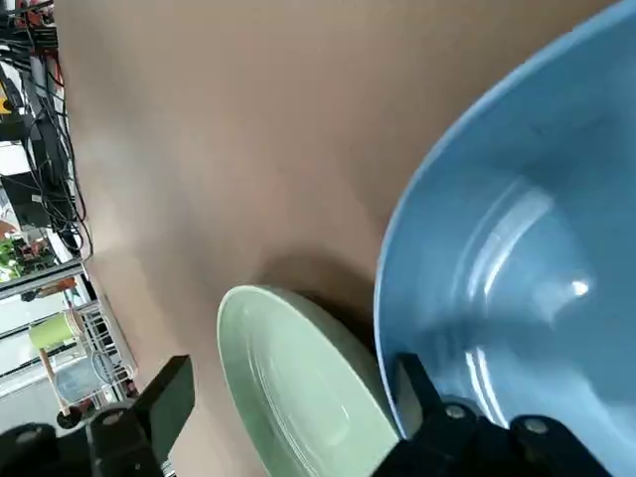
Quick one: the surface at 364,47 nearer the lens than the surface at 457,108?

no

Determine whether the surface at 217,434 is positioned at a distance of less than 100 cm from the camera.

yes

Which one is closer to the lens, the surface at 55,50 or the surface at 373,121, in this image?

the surface at 373,121

